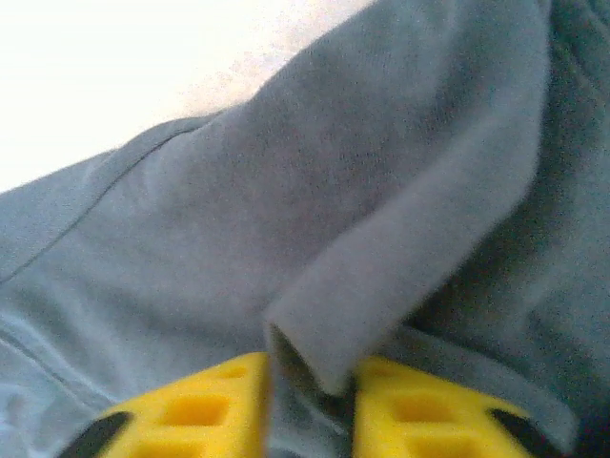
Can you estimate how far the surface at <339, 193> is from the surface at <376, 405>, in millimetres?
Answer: Around 55 millimetres.
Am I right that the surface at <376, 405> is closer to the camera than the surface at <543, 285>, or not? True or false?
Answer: True.
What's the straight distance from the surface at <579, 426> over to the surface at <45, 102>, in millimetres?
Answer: Around 195 millimetres.
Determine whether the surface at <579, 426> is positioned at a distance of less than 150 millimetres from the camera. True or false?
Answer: True.
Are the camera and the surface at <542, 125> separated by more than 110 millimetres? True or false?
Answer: False.
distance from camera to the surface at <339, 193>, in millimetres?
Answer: Around 102 millimetres.
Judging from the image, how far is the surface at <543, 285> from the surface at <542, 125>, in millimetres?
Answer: Around 37 millimetres.
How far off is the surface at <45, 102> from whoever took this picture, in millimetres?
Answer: Around 137 millimetres.
